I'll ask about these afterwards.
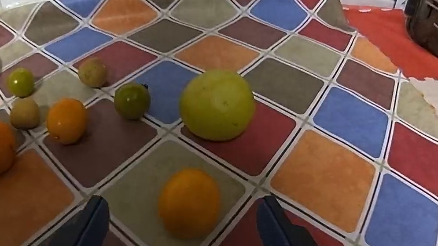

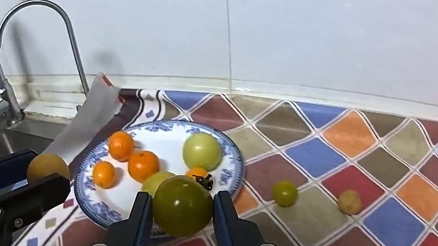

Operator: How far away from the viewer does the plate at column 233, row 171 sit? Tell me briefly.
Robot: About 0.321 m from the camera.
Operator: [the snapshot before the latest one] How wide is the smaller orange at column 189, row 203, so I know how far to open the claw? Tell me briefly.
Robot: Approximately 0.036 m.
